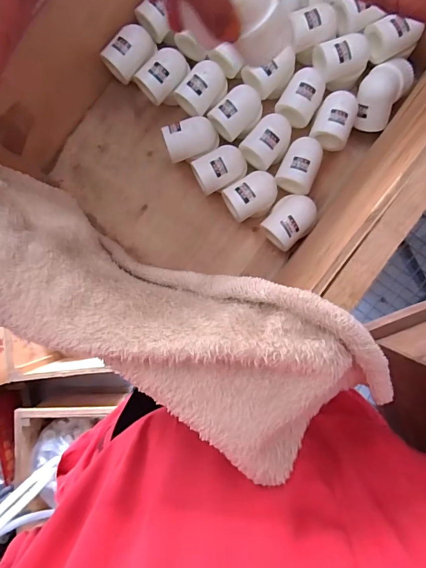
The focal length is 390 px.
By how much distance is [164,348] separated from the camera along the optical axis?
0.517 feet

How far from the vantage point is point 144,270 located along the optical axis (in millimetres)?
252

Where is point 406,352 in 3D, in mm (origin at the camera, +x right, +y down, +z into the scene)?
(205, 72, 416)

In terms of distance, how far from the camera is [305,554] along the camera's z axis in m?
0.16

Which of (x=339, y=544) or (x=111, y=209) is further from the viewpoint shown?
(x=111, y=209)

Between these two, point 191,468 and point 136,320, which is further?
point 191,468

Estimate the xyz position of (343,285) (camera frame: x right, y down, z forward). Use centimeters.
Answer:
(5.6, 0.1, 17.0)

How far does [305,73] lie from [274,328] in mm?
308

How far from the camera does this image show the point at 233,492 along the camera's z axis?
7.10 inches

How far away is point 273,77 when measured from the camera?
0.38m

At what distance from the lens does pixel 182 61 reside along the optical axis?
0.39 m

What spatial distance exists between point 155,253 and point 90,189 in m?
0.10

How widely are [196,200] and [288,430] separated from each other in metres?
0.29

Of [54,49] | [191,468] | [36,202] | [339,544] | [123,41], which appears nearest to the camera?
[339,544]

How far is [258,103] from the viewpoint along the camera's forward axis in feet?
1.29

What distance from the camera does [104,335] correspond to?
0.529 feet

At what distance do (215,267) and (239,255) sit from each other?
2.9 centimetres

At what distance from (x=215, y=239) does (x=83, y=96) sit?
8.13 inches

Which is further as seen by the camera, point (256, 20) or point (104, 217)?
point (104, 217)

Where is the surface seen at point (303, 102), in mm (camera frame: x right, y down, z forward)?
(86, -174, 376)

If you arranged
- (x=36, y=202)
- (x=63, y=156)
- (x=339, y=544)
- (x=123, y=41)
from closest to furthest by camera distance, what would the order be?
(x=339, y=544), (x=36, y=202), (x=123, y=41), (x=63, y=156)

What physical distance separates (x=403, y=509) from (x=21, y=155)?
15.98 inches

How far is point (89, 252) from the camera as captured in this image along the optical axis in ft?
0.72
